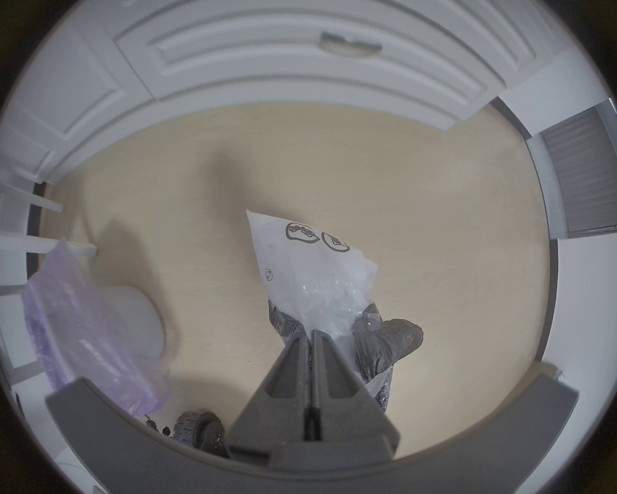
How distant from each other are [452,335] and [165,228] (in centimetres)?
75.6

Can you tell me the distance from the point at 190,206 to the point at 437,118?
675 millimetres

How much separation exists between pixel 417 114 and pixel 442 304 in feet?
1.688

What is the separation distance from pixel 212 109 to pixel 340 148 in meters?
0.319

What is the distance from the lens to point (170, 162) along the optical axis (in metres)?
0.274

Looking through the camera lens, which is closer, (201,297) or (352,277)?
(352,277)

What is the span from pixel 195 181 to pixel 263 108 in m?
0.222

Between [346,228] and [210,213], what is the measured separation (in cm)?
26.2

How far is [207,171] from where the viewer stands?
0.285m

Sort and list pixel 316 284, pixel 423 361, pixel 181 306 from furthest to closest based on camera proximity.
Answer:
pixel 423 361, pixel 181 306, pixel 316 284

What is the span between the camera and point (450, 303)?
0.345 m

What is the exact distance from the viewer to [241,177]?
0.961 ft

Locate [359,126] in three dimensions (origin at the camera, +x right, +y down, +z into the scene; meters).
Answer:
(0.121, -0.287, 0.330)

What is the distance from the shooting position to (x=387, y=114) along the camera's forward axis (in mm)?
344

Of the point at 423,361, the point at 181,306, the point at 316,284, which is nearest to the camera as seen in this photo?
the point at 316,284

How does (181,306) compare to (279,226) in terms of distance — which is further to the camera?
(181,306)

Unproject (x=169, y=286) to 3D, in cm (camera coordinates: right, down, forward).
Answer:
(-27.7, 7.6, 26.7)

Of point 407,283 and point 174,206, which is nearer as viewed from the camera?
point 174,206

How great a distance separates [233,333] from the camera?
0.916ft

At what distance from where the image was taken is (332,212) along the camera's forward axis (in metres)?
0.312

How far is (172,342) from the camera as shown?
0.262 meters

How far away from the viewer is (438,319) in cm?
33.7

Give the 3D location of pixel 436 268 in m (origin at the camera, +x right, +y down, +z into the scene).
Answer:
(0.311, 0.050, 0.340)
